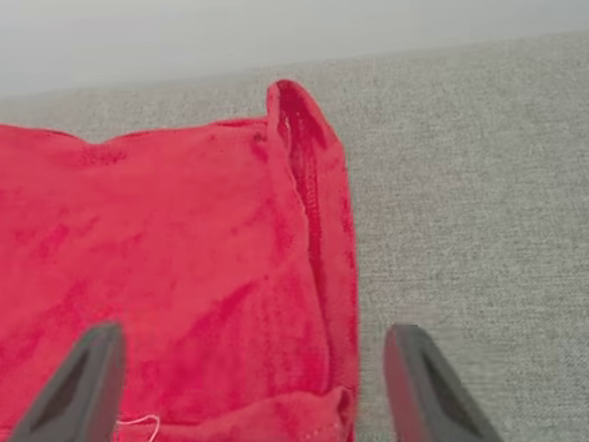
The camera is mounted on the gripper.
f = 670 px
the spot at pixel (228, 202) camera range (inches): 9.6
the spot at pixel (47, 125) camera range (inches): 12.5
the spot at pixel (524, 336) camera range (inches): 8.1
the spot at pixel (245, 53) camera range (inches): 19.8
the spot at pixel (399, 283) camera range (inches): 8.8
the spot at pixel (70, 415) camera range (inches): 3.3
